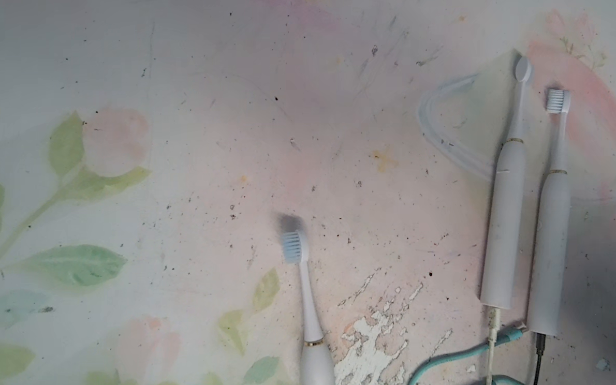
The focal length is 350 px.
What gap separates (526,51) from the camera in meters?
0.309

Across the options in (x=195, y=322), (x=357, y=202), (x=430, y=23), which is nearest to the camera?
(x=195, y=322)

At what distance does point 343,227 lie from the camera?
0.888 feet

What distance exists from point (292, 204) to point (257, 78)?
93 millimetres

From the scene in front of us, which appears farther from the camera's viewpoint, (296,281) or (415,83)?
(415,83)

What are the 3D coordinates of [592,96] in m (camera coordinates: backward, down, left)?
(-0.316, -0.091, -0.287)

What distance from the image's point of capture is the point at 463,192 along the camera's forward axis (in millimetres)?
288

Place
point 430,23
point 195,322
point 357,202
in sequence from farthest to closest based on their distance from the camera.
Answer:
point 430,23, point 357,202, point 195,322

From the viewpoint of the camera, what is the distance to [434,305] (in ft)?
0.904

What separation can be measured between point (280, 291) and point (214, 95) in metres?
0.142

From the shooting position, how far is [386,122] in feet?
0.930

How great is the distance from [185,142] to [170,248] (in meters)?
0.070

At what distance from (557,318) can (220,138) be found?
0.314m

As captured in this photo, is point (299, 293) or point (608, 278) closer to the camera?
point (299, 293)

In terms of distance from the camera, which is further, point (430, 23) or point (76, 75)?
point (430, 23)

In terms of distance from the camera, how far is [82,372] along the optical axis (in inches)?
9.49

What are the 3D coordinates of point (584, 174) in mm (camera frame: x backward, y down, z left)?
(-307, -16, -272)

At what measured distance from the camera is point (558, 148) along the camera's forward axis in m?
0.300

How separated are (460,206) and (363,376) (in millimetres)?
154

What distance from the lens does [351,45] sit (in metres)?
0.285

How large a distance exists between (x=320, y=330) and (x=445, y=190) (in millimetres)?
149

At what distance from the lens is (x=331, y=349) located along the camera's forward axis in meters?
0.261

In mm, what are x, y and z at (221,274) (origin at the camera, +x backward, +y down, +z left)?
(-257, 55, 59)
